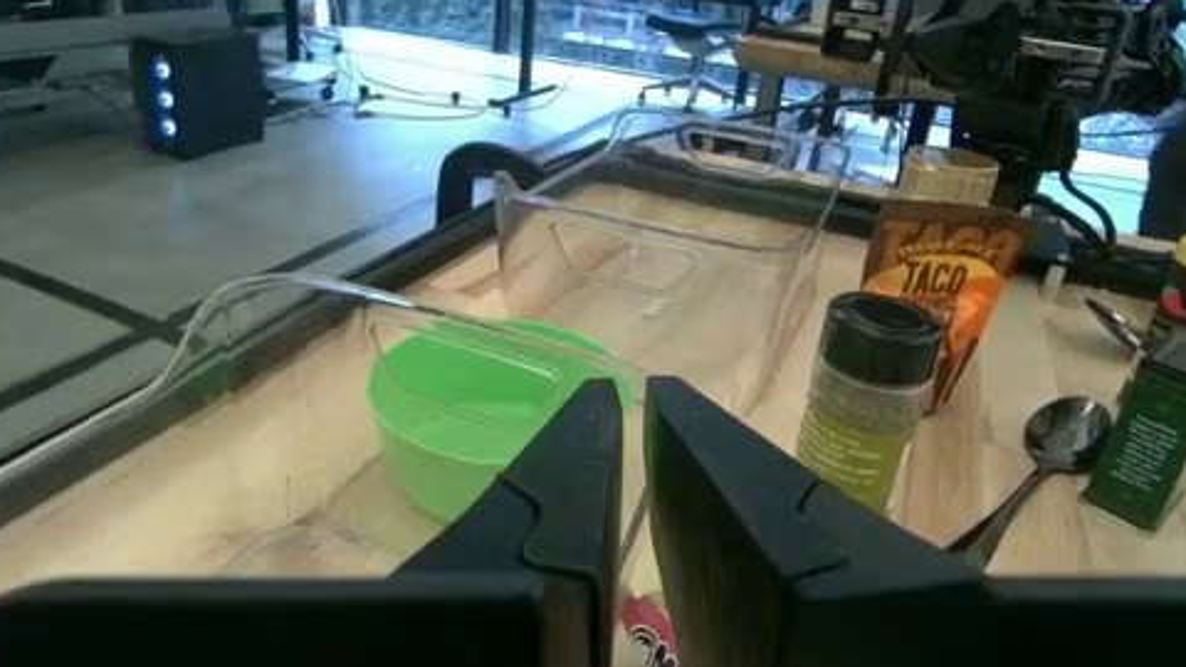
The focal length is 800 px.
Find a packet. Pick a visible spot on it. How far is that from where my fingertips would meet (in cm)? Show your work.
Where the fingertips would meet: at (642, 407), depth ≈ 11.0 cm
Packet: at (945, 250), depth ≈ 41.5 cm
Forward = object depth - fingertip depth = 41.5 - 11.0 = 30.5 cm
Right of the fingertips ≈ 18.6 cm
Down from the fingertips ≈ -2.8 cm
Distance = √(forward² + right² + down²) = √(30.5² + 18.6² + (-2.8)²) = 35.8 cm
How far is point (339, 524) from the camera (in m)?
0.338
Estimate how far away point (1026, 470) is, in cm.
40.8
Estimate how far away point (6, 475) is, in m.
0.329
